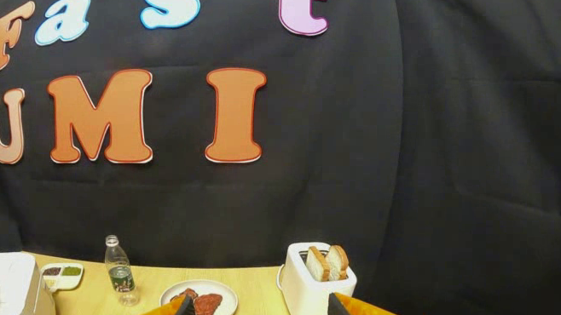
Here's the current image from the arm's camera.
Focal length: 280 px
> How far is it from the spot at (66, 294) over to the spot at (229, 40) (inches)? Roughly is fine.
Approximately 38 in.
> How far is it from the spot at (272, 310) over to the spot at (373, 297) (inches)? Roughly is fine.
Approximately 20 in.
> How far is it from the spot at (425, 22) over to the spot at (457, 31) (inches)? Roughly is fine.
Approximately 6 in.
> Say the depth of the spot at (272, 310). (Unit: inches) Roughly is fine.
Looks like 22 in.
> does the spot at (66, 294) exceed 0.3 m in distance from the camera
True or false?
true
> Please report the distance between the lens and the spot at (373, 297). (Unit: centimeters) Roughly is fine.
The depth is 85 cm.
